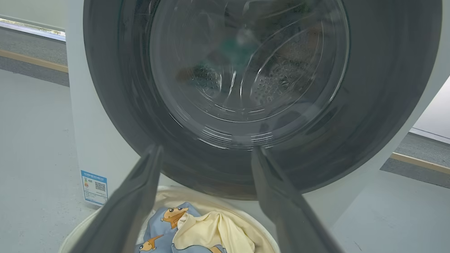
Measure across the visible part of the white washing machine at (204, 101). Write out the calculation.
True size: about 60.9 cm
Edges: (71, 101), (430, 101)
Size in pixels = 430 - 71 = 359 px
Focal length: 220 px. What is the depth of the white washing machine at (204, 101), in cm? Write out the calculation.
Distance = focal length * true size / size in pixels = 220 * 60.9 / 359 = 37.3 cm
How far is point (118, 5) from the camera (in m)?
0.314
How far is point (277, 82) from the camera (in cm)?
37.2
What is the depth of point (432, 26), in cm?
24.3
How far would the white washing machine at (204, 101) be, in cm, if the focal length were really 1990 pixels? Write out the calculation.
Distance = focal length * true size / size in pixels = 1990 * 60.9 / 359 = 337.6 cm
